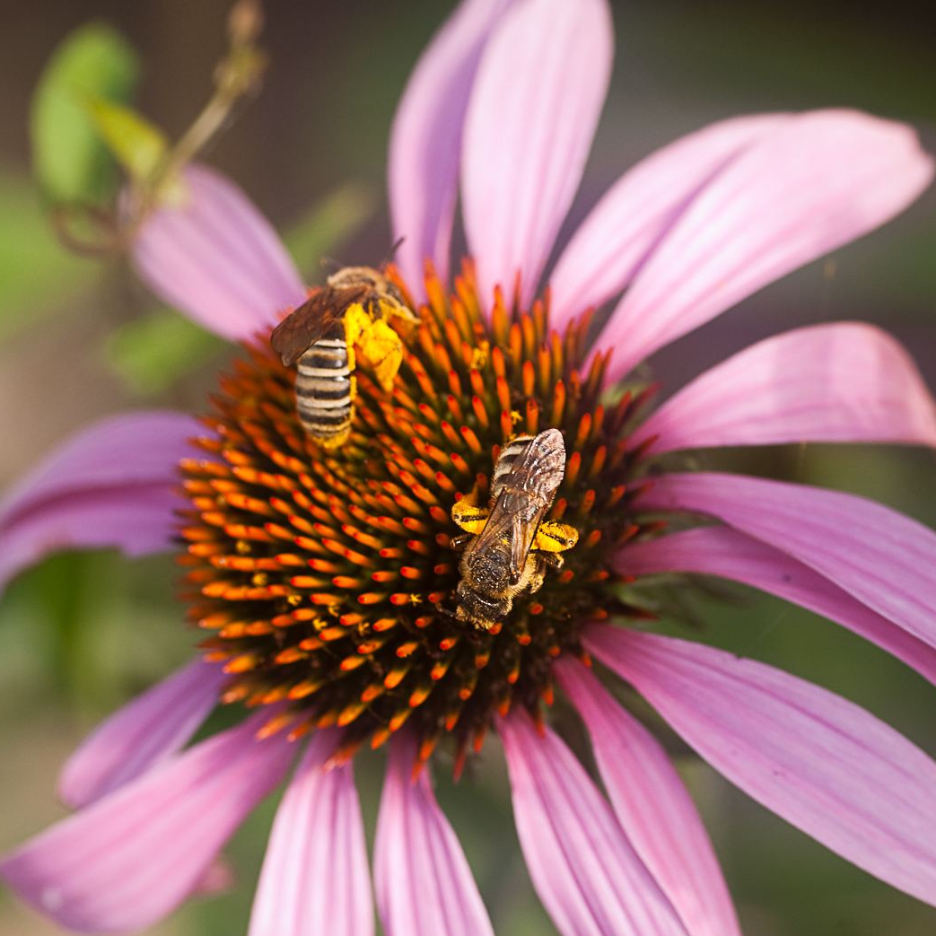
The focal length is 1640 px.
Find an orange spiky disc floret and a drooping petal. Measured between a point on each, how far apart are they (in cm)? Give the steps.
Orange spiky disc floret: at (386, 529), depth ≈ 10.0 cm
Drooping petal: at (834, 778), depth ≈ 8.8 cm
Difference in the image plane ≈ 2.8 cm
Depth difference = 10.0 - 8.8 = 1.2 cm
Straight-line distance = √(difference in the image plane² + depth difference²) = √(2.8² + 1.2²) = 3.0 cm
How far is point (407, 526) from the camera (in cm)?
9.8
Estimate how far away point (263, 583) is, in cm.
10.2
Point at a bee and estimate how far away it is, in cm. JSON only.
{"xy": [512, 529], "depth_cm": 9.1}
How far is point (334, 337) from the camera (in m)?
0.10
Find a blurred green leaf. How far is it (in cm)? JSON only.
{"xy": [69, 118], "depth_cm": 12.3}
